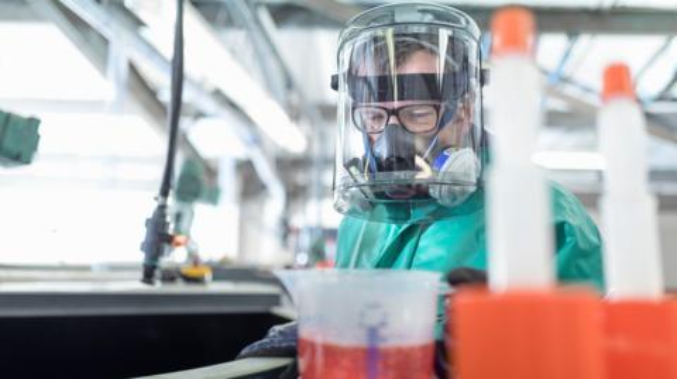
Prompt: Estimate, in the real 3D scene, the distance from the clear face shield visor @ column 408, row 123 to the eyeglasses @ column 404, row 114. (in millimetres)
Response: 17 mm

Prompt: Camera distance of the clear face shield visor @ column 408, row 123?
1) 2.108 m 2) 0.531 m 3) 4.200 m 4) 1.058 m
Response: 4)

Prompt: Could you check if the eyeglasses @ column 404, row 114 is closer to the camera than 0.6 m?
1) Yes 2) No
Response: 2)

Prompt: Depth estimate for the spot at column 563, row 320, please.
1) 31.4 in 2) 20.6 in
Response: 2)

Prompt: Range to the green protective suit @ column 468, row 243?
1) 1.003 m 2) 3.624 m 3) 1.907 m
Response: 1)

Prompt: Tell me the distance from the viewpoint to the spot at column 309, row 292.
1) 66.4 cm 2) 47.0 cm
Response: 1)

